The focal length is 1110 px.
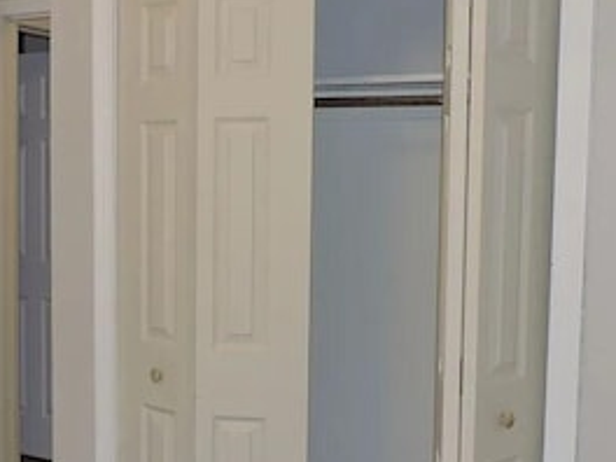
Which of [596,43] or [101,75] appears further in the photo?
[101,75]

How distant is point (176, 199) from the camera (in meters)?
3.01

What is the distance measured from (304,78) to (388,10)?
2.62 ft

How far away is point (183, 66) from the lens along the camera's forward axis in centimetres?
295

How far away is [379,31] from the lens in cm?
362

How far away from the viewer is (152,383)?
10.2ft

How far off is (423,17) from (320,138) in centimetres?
49

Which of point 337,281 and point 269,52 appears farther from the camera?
point 337,281

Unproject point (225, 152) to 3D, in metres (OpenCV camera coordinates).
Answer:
(-0.22, -0.21, 2.93)

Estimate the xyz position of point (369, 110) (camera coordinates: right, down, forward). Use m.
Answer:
(0.19, -0.38, 3.58)

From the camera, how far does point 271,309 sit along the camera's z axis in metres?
2.97

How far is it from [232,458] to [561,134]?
3.93ft

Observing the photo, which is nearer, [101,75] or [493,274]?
[493,274]

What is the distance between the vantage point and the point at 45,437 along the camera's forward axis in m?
5.54

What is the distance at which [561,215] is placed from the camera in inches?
104

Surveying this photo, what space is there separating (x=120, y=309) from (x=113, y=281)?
0.27ft

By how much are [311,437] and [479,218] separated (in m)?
1.51

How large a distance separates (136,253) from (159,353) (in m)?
0.29

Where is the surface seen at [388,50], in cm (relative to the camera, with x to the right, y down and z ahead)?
(25, -57, 361)

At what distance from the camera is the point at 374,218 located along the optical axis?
361cm

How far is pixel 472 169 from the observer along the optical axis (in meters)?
2.46
